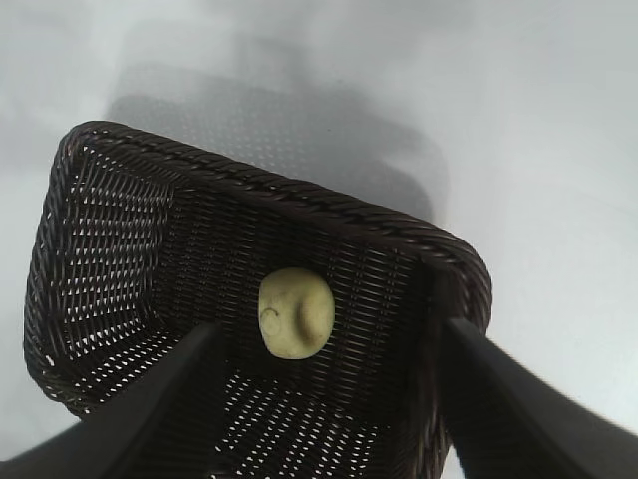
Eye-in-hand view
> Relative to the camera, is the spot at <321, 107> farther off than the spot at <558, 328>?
yes
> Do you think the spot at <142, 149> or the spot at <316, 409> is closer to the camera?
the spot at <142, 149>
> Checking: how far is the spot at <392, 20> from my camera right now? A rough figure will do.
379 mm
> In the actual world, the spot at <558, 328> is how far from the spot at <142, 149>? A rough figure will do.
289 mm
